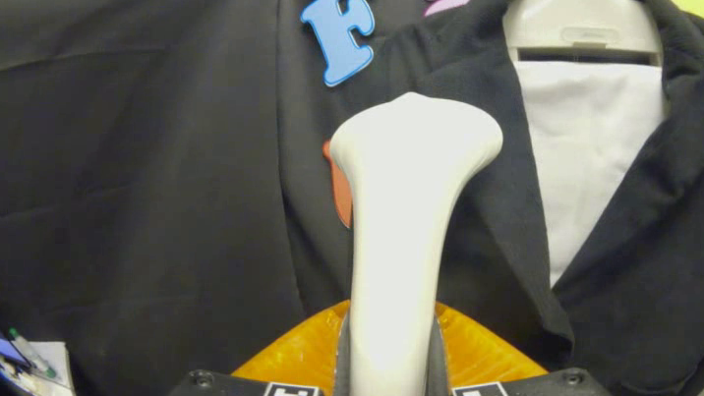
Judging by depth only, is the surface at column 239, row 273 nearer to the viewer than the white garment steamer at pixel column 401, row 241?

No

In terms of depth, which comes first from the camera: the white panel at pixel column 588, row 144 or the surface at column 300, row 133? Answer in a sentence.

The white panel at pixel column 588, row 144 is nearer the lens.

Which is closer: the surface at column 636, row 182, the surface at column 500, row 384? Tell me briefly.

That would be the surface at column 500, row 384.

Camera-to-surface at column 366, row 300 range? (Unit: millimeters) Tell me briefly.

About 116 mm.

